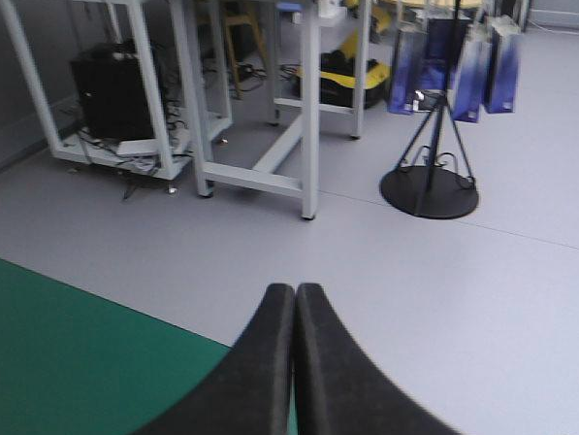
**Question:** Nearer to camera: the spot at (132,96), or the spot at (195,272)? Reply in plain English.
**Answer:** Looking at the spot at (132,96) and the spot at (195,272), what sits nearer the lens is the spot at (195,272).

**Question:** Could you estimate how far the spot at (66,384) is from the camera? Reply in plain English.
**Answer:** The distance from the camera to the spot at (66,384) is 0.66 meters.

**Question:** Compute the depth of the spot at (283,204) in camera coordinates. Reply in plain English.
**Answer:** The z-distance from the camera to the spot at (283,204) is 2.37 meters.

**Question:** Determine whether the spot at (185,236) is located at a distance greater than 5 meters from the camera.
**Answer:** no

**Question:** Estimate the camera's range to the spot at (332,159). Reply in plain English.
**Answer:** Judging by eye, the spot at (332,159) is 2.71 meters from the camera.

